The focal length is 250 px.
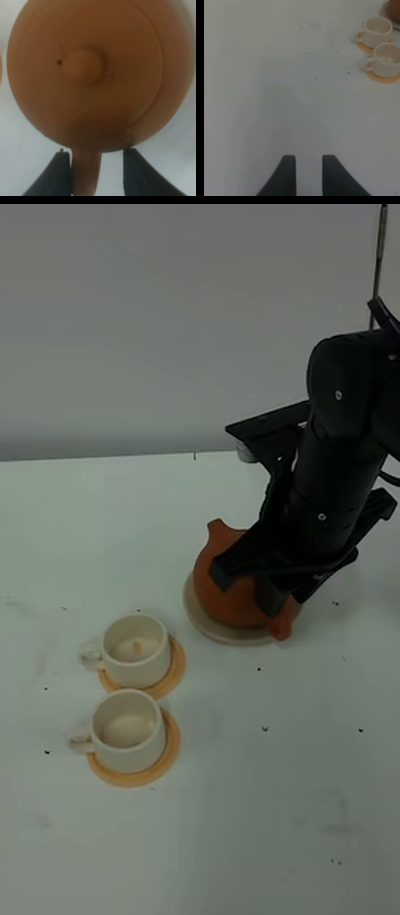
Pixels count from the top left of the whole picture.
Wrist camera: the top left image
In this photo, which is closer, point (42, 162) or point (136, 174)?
point (136, 174)

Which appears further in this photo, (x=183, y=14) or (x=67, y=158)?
(x=183, y=14)

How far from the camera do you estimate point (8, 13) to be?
0.155 meters

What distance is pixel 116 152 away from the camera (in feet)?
0.546

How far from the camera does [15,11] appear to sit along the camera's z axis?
15.4cm

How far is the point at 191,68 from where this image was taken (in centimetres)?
14.8

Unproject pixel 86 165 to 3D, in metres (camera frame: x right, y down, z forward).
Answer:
(-0.005, 0.031, 0.111)

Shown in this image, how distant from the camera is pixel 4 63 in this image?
0.526 feet

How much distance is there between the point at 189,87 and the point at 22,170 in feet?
0.416

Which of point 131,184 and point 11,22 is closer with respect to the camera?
point 131,184

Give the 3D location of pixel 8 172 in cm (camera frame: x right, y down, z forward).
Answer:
(-6.6, 5.5, 17.9)

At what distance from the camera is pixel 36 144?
0.564 feet

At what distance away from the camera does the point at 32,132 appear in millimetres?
170

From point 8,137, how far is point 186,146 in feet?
0.394

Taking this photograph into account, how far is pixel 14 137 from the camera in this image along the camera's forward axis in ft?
0.566

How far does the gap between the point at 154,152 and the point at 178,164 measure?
0.055 ft
